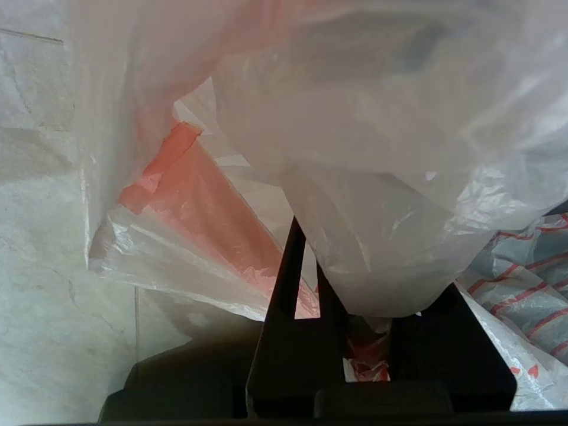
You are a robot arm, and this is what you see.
Input: Who's closer to the camera, the surface at (52,71) or the surface at (216,392)?
A: the surface at (52,71)
B: the surface at (216,392)
Output: A: the surface at (52,71)
Input: How much is the distance from the surface at (53,54) to the surface at (52,71)? Use cm.
Output: 1.4 cm
Input: The surface at (25,213) further away than the surface at (53,54)?
A: No
B: Yes
Output: B: Yes
